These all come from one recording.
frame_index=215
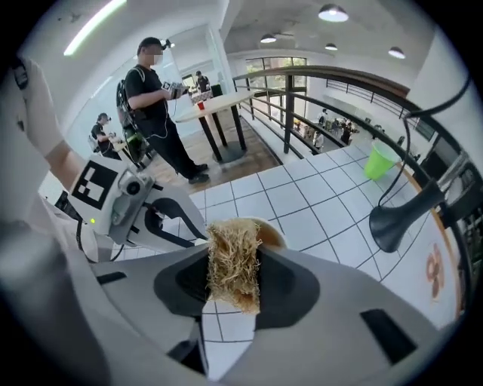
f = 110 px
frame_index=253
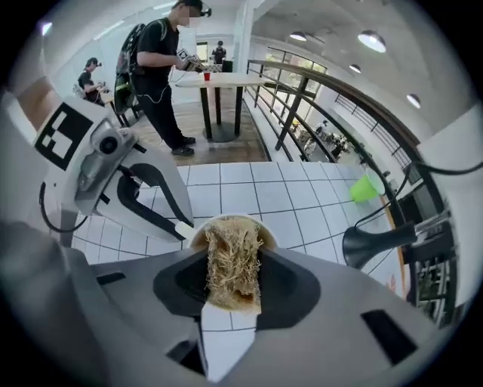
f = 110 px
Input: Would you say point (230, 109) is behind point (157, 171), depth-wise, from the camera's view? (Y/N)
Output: Y
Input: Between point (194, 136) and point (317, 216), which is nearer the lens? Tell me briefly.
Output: From the camera's viewpoint, the closer of point (317, 216) and point (194, 136) is point (317, 216).
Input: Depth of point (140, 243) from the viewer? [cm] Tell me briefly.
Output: Point (140, 243) lies at roughly 16 centimetres from the camera.
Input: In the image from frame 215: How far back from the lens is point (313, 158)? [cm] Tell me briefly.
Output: Point (313, 158) is at a depth of 27 centimetres.
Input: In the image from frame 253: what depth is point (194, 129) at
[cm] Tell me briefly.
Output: The camera sees point (194, 129) at a depth of 165 centimetres.
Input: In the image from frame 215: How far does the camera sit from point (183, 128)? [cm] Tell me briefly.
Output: The distance from the camera to point (183, 128) is 269 centimetres.
